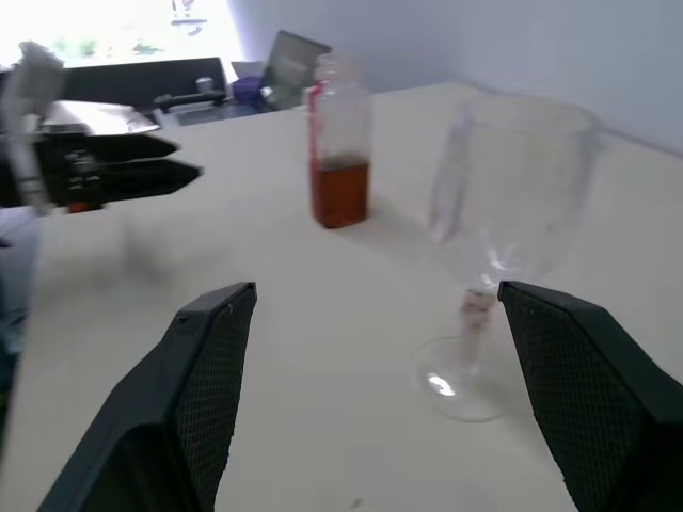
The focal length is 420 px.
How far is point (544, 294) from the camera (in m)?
0.088
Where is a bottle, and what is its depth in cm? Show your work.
Pixel: (339, 104)
Opposite edges: (339, 56), (339, 226)
Size in pixels = 226 - 56 = 170 px
True size ≈ 15.7 cm
Distance from the camera = focal length * true size / size in pixels = 420 * 15.7 / 170 = 38.8 cm
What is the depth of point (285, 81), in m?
1.059
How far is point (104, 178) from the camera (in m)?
0.323
